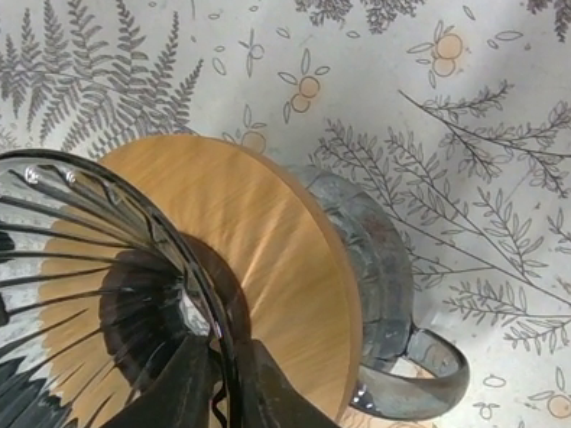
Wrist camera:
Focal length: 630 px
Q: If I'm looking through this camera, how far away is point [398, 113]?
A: 0.272 m
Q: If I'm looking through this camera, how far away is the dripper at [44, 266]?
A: 0.179 m
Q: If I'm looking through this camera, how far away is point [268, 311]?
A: 0.180 m
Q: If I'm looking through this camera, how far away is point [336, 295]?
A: 0.174 m
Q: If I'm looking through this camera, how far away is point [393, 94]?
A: 0.273 m
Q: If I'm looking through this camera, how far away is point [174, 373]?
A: 0.112 m
